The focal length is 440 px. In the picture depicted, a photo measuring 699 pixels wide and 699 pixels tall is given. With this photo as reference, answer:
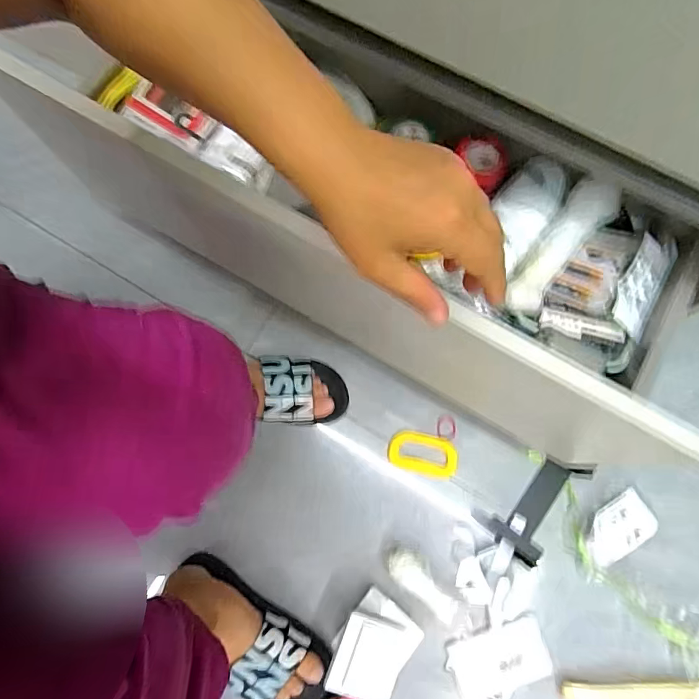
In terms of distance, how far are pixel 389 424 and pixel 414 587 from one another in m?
0.23

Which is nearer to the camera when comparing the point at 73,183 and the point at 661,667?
the point at 661,667

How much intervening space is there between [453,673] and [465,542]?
17.7 centimetres

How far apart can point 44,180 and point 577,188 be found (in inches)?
36.60

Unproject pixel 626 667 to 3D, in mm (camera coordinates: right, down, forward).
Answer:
(390, 447, 624)

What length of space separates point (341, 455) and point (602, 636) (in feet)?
1.49

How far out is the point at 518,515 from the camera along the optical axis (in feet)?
2.23

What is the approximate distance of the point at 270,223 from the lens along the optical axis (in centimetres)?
41.3

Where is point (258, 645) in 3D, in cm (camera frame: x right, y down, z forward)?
(-11.7, 38.3, 57.4)

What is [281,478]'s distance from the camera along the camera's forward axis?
0.69m

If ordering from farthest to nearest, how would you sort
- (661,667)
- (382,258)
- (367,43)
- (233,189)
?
(661,667) > (367,43) > (233,189) > (382,258)

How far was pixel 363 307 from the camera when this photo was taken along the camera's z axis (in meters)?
0.62

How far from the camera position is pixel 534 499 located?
68.5 cm

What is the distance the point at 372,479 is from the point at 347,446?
0.205 ft

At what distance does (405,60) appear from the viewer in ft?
1.55

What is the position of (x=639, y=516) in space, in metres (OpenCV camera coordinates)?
(0.437, 0.252, 0.668)

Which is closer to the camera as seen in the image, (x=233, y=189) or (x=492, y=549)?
(x=233, y=189)

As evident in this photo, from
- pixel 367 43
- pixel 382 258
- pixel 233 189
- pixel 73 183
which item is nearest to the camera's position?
pixel 382 258

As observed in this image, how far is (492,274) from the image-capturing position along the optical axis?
25.4cm

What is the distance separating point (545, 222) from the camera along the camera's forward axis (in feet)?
1.84

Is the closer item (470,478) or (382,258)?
(382,258)

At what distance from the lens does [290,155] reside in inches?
9.31

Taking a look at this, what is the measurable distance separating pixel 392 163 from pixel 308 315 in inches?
17.72
